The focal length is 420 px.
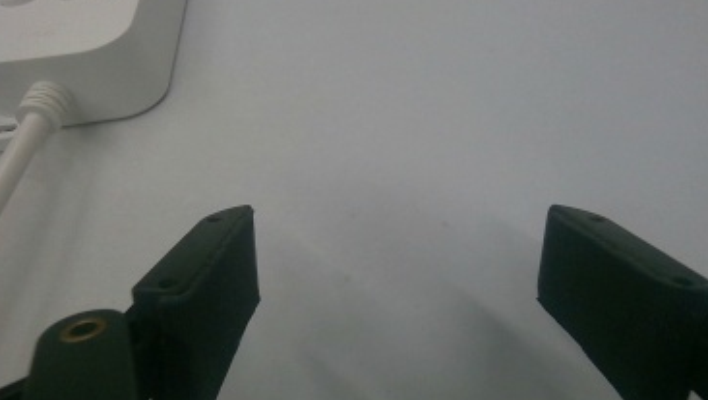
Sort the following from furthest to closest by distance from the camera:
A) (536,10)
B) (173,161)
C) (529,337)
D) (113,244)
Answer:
(536,10), (173,161), (113,244), (529,337)

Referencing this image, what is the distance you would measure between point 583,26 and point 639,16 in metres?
0.030

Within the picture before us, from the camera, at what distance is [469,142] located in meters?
0.158

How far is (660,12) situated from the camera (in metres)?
0.203

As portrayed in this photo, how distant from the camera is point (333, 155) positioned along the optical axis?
156mm

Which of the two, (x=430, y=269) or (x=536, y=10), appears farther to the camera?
(x=536, y=10)

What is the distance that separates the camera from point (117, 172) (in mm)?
155

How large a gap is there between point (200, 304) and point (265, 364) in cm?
5.3

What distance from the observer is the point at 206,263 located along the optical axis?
7.2cm

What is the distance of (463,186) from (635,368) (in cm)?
8.4

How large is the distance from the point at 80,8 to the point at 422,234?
156mm

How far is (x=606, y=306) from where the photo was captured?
0.075m

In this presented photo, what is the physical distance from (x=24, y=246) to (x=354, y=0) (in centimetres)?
18.1

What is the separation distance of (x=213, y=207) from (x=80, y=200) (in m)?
0.050

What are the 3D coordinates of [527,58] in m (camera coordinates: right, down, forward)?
(0.076, -0.062, 0.186)

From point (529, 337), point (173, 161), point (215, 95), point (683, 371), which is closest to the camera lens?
point (683, 371)

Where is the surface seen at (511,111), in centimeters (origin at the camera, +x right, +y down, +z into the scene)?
(6.2, -3.5, 16.7)

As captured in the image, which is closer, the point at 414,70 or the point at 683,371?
the point at 683,371

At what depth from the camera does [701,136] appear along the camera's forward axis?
0.156 m

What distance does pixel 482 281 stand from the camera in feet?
0.410

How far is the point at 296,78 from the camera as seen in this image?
0.598 feet

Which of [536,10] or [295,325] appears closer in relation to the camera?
[295,325]

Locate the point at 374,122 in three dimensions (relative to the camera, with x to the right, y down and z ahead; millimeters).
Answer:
(8, -30, 166)
